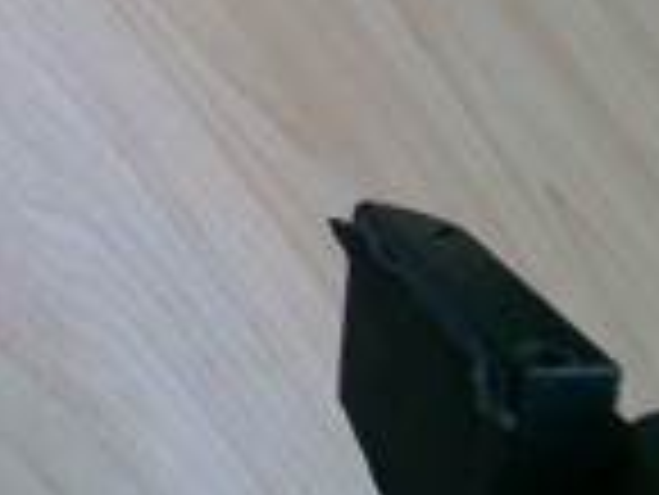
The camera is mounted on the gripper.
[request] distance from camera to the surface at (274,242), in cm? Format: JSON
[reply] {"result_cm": 26.2}
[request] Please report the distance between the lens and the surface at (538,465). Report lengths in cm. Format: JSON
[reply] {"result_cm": 7.9}
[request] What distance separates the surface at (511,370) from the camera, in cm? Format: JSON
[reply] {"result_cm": 7.7}
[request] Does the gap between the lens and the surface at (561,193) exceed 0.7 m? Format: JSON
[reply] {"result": false}
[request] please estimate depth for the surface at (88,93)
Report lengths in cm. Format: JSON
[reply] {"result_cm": 25.2}
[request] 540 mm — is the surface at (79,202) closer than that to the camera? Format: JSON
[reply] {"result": true}
